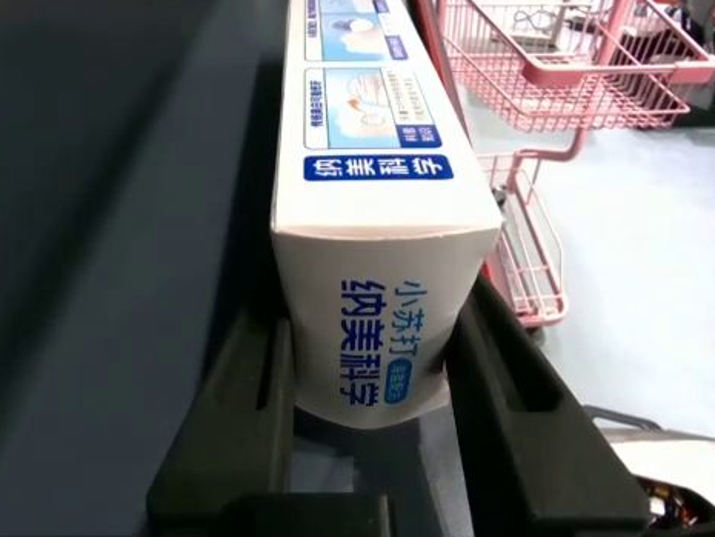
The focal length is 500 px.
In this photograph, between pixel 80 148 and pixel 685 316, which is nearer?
pixel 80 148

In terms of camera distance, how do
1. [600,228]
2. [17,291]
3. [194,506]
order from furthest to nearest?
[600,228], [17,291], [194,506]

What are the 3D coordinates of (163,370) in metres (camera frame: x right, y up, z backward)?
(-0.059, -0.031, -0.151)

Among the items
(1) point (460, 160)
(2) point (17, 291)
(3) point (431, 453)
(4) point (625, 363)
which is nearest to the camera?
(1) point (460, 160)

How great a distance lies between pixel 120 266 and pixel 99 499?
0.085 meters

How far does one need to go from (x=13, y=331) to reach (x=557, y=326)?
1.292 metres

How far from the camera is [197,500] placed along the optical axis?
6.5 centimetres

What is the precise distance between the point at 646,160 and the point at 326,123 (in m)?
2.081

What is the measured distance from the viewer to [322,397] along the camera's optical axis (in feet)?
0.364

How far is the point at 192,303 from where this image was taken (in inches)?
6.72

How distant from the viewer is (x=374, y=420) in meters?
0.117

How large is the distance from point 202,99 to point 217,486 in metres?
0.250

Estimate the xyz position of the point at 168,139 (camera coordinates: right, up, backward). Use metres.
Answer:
(-0.092, 0.063, -0.243)

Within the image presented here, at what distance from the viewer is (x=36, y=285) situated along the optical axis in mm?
171

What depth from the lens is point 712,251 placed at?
1571 mm

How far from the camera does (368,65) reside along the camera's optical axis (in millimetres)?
128

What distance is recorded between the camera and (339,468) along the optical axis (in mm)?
130

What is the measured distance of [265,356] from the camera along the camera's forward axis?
88 millimetres

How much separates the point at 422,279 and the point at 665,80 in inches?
36.13

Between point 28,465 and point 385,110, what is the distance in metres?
0.129

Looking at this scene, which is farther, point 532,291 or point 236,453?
point 532,291

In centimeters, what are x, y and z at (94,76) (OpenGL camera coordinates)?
(-15.1, 11.1, -28.4)

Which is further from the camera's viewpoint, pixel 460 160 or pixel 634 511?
pixel 460 160
